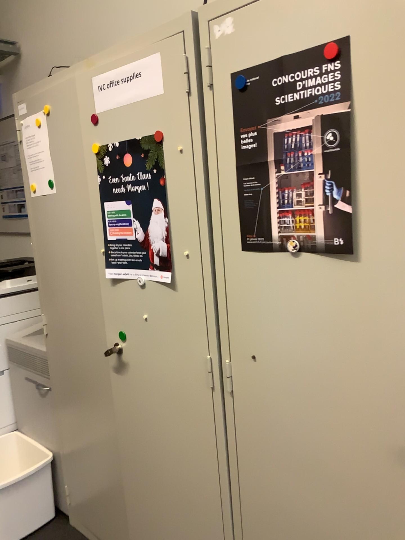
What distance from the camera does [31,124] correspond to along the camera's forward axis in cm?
172

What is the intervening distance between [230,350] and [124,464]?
2.44 ft

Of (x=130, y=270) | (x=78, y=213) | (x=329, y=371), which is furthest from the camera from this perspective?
(x=78, y=213)

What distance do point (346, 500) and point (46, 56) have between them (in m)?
2.53

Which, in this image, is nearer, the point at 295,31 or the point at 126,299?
the point at 295,31

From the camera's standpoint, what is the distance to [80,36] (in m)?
2.27

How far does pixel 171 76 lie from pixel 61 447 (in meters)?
1.65

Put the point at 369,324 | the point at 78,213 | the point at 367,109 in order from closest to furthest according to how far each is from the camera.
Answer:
the point at 367,109, the point at 369,324, the point at 78,213

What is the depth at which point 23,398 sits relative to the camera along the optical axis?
223 centimetres

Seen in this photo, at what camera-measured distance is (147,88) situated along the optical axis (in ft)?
4.06

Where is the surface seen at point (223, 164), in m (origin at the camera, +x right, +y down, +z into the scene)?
(0.05, -0.25, 1.12)

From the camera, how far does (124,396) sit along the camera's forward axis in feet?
5.11

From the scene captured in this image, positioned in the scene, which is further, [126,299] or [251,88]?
[126,299]

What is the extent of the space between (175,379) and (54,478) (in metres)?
1.17

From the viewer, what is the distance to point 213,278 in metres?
1.21

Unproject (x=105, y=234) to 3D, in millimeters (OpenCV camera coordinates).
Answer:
(-311, -97, 1452)

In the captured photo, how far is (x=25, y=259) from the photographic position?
2684 mm

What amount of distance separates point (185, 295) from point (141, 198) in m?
0.32

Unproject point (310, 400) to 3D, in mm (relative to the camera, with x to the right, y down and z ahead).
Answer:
(255, 321, 1053)

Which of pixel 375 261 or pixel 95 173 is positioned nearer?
pixel 375 261

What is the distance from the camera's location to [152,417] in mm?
1478

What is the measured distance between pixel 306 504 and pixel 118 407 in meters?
0.74

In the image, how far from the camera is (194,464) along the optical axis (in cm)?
138
